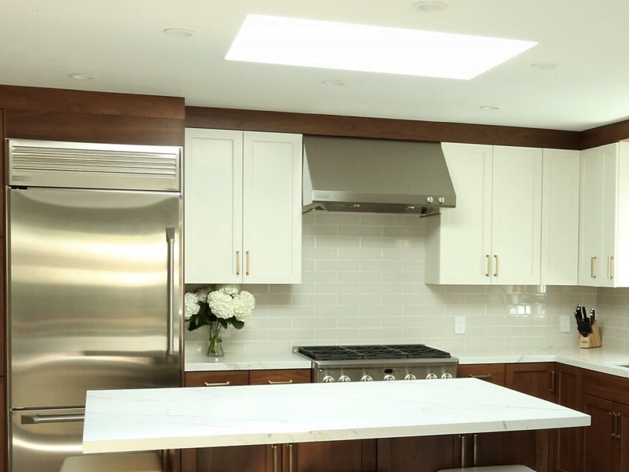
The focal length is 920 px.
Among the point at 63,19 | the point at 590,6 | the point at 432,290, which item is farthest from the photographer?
the point at 432,290

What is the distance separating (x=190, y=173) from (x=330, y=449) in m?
2.58

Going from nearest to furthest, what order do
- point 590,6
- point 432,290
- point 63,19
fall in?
point 590,6, point 63,19, point 432,290

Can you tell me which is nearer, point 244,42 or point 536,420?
point 536,420

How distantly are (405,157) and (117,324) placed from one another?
209 centimetres

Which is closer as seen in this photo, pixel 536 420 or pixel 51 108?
pixel 536 420

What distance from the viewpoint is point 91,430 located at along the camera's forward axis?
10.8ft

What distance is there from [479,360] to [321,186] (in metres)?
1.53

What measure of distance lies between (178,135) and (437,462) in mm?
2702

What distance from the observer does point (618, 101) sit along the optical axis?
16.9 feet

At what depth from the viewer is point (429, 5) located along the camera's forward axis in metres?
3.45

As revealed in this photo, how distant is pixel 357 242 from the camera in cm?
648

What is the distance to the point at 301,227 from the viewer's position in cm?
616

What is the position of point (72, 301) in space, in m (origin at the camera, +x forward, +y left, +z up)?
(5.51, 1.35, -0.38)

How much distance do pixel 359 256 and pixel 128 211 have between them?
1.65m

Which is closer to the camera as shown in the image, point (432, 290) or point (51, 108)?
point (51, 108)

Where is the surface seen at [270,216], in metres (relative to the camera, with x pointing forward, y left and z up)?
(6.00, 0.26, 0.12)

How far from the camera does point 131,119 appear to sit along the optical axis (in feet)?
18.5

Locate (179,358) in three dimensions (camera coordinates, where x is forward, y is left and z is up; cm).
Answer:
(558, 78, -72)

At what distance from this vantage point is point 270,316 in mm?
6320

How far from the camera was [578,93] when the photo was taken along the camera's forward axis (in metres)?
4.98

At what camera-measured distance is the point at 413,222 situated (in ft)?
21.6

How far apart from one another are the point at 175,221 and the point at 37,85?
1.03 meters
